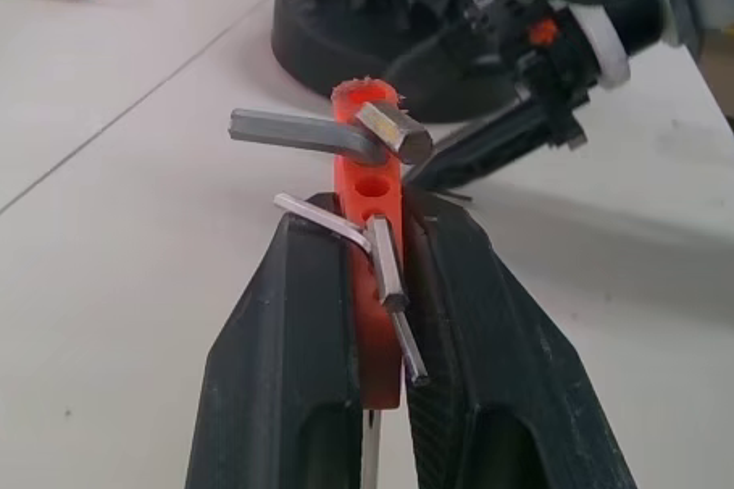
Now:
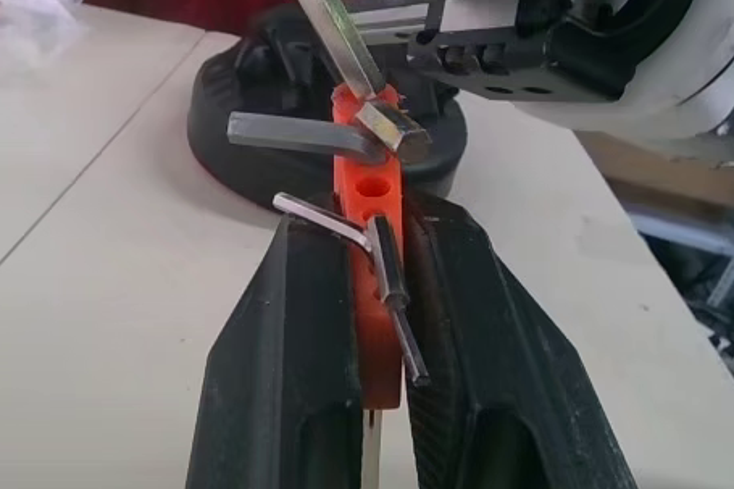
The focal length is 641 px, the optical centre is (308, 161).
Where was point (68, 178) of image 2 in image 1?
[165, 75]
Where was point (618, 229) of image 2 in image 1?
[712, 132]
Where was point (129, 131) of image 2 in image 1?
[224, 41]
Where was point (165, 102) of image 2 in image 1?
[260, 19]
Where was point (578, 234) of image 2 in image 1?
[661, 136]
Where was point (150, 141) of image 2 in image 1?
[241, 49]
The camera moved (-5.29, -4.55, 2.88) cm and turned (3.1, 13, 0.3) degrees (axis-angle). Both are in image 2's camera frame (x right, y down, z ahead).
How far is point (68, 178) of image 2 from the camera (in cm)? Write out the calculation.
Same point in image 1: (165, 75)
Lens distortion: small
Corrected for the turn = (165, 75) rotated by (-3.1, -13, -0.3) degrees = (2, 106)
Shift in y = 106 − 178 = -72 px
Pixels from centre = 106 − 161 = -55 px
Depth = (focal length × move down − pixels from centre × move ahead) ÷ shift = (641 × (-4.55) − (-55) × 2.88) ÷ (-72) = (-2916.55 − (-158.4)) ÷ (-72) = -2758.15 ÷ (-72) = 38.3 cm
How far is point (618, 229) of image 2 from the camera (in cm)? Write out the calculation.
Same point in image 1: (712, 132)
Lens distortion: small
Corrected for the turn = (712, 132) rotated by (-3.1, -13, -0.3) degrees = (531, 167)
Shift in x = 531 − 618 = -87 px
Pixels from centre = 531 − 308 = 223 px
Depth = (focal length × move right − pixels from centre × move ahead) ÷ shift = (641 × (-5.29) − 223 × 2.88) ÷ (-87) = (-3390.89 − 642.24) ÷ (-87) = -4033.13 ÷ (-87) = 46.4 cm
